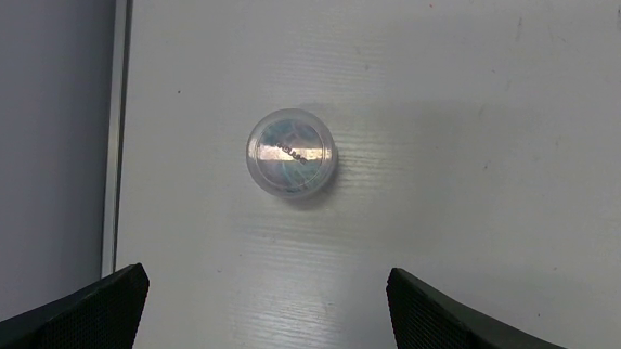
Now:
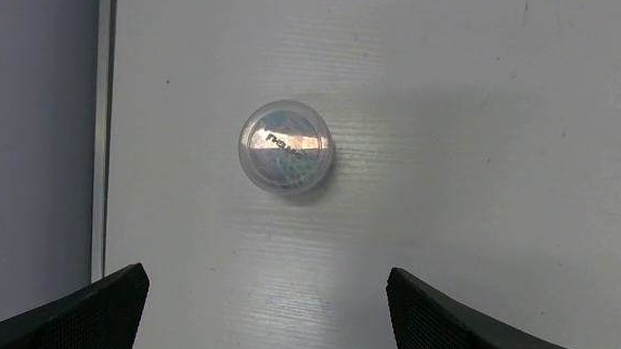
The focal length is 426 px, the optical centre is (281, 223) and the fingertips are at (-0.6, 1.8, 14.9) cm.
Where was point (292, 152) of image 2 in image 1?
[297, 157]
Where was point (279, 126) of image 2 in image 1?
[284, 133]
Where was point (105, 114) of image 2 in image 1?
[119, 120]
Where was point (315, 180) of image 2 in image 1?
[319, 184]
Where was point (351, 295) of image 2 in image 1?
[353, 297]
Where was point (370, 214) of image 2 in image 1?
[371, 218]
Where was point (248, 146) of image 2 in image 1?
[255, 152]
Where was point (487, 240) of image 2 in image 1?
[485, 245]
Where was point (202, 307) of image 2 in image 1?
[208, 308]
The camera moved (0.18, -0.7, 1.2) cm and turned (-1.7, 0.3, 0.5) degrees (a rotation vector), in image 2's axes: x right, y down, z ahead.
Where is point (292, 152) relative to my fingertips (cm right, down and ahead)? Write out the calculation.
Match in image 1: (297, 157)
Lens distortion: small
With the camera's turn undone = (297, 157) rotated by (1.7, -0.3, -0.5) degrees = (294, 144)
Disparity in y = 144 - 152 = -8 px, too small to triangulate
Estimated depth ≈ 26.9 cm
Right of the camera = (x - centre x) · depth / focal length = (292 - 281) · 26.9 / 426 = 0.7 cm
Down from the camera = (y - centre y) · depth / focal length = (152 - 223) · 26.9 / 426 = -4.5 cm
Offset = (right, down, depth) - fingertips = (0.7, -4.5, 26.9) - (-0.6, 1.8, 14.9) = (1.3, -6.3, 12.0) cm
Between the fingers? no
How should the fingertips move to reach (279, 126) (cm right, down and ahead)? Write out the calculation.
Match in image 1: (284, 133)
Lens distortion: small
With the camera's turn undone = (284, 133) rotated by (1.7, -0.3, -0.5) degrees = (281, 120)
Disparity in y = 120 - 126 = -6 px, too small to triangulate
Estimated depth ≈ 26.9 cm
Right of the camera = (x - centre x) · depth / focal length = (279 - 281) · 26.9 / 426 = -0.1 cm
Down from the camera = (y - centre y) · depth / focal length = (126 - 223) · 26.9 / 426 = -6.1 cm
Offset = (right, down, depth) - fingertips = (-0.1, -6.1, 26.9) - (-0.6, 1.8, 14.9) = (0.5, -7.9, 12.0) cm
Between the fingers? no
